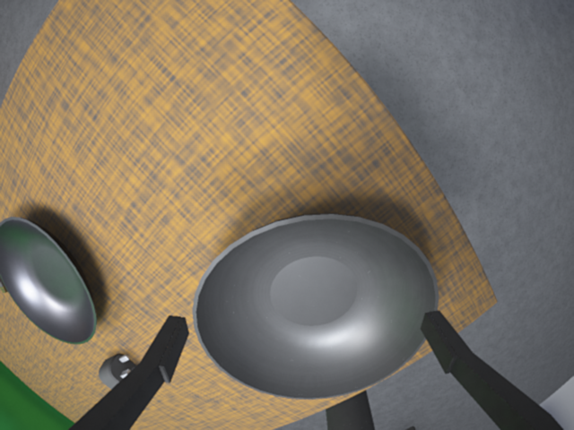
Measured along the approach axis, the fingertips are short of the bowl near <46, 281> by 12.6 centimetres.
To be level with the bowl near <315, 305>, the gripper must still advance 12.2 centimetres.
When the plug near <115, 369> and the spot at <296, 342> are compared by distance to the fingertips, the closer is the spot at <296, 342>.
